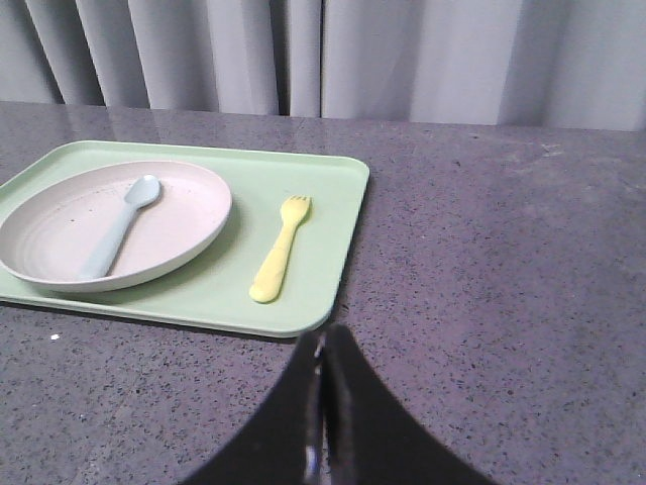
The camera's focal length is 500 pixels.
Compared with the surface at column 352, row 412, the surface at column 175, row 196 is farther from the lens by 16.7 in.
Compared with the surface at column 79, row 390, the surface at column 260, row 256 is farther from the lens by 4.2 in.
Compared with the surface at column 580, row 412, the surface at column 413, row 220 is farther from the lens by 6.8 in.
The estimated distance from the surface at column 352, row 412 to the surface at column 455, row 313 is 12.0 in.
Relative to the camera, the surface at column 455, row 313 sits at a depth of 14.4 in.
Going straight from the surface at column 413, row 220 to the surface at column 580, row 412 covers 8.6 in.
